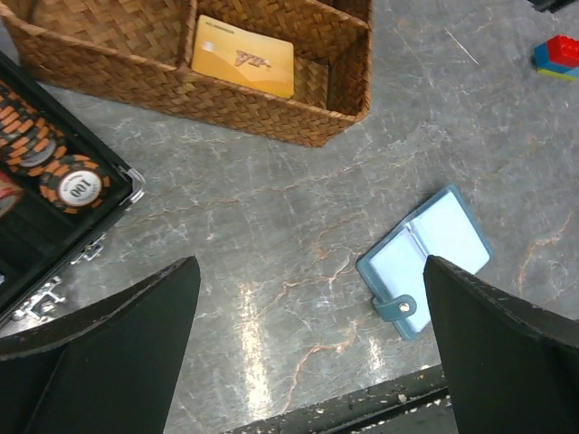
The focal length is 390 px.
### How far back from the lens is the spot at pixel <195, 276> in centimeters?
15 cm

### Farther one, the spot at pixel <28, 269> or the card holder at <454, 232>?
the card holder at <454, 232>

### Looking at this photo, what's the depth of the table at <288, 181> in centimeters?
38 cm

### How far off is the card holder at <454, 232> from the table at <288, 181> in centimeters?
20 cm

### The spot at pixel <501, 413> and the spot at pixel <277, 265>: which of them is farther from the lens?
the spot at pixel <277, 265>

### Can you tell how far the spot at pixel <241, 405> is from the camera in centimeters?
33 cm

